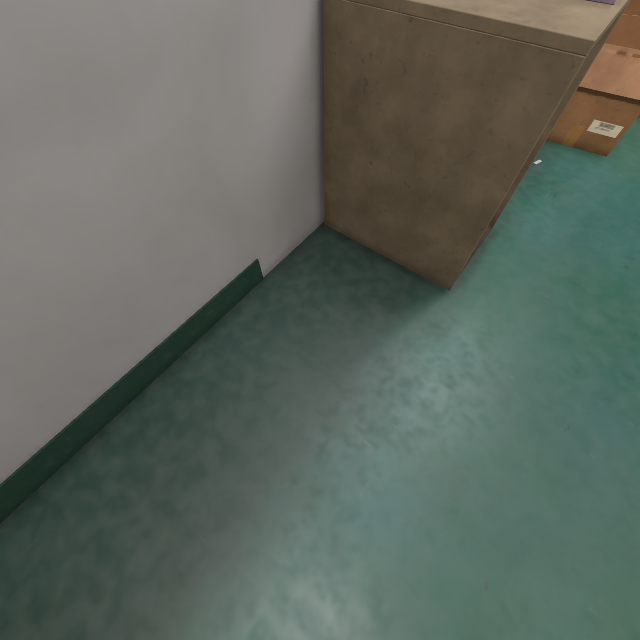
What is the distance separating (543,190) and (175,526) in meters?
1.678

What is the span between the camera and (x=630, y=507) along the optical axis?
708mm

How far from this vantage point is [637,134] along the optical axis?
146.0cm

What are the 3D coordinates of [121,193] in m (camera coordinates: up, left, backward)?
(0.222, 0.348, -0.547)

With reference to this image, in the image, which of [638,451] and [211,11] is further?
[638,451]

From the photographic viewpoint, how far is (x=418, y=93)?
66.9 cm

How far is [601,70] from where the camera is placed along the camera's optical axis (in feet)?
3.900

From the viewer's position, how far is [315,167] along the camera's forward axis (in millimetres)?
966

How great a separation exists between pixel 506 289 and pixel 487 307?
106 millimetres

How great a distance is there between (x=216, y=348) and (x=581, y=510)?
0.988 meters

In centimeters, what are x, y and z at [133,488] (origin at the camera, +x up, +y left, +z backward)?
(-40.0, 44.3, -74.1)

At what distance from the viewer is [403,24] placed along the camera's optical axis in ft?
1.972

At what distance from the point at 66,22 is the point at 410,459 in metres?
0.968

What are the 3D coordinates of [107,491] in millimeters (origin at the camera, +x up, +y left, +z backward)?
(-406, 503, -739)

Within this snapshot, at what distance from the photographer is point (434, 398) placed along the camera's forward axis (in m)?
0.841

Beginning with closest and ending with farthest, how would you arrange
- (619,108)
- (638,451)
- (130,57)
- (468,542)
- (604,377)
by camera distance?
(130,57) → (468,542) → (638,451) → (604,377) → (619,108)

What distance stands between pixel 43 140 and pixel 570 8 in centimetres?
86.8

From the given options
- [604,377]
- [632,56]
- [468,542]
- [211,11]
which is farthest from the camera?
[632,56]

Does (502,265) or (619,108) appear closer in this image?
(502,265)

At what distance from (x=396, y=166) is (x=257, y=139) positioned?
1.183ft

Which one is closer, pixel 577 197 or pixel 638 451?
pixel 638 451

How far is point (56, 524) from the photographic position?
0.707m

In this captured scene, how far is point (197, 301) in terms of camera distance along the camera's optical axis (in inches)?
33.68
